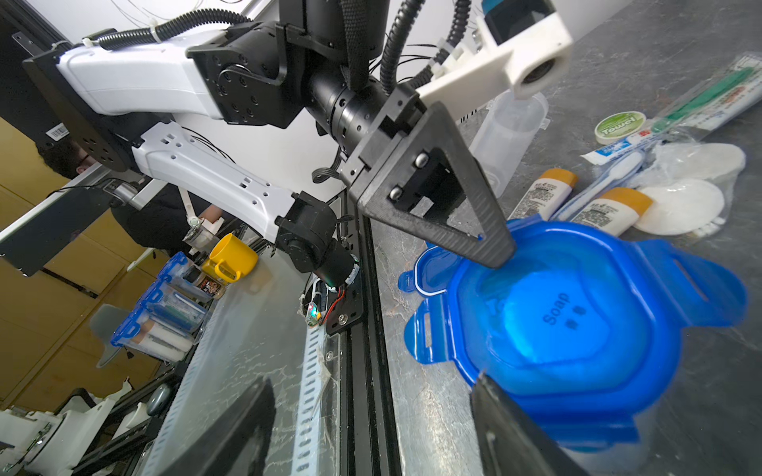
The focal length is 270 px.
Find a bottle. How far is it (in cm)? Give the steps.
Position in the image: (543, 199)
Endpoints: (529, 187), (557, 209)
Span in pixels = sqrt((557 - 529)^2 + (209 - 187)^2) = 36 px
Actual span ≈ 3.9 cm
Depth = focal length * actual span / span in pixels = 270 * 3.9 / 36 = 29.2 cm
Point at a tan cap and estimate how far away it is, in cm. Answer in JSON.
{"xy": [631, 197], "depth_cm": 24.5}
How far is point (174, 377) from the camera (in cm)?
59.1
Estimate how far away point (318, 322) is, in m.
0.414
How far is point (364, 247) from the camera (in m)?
0.491
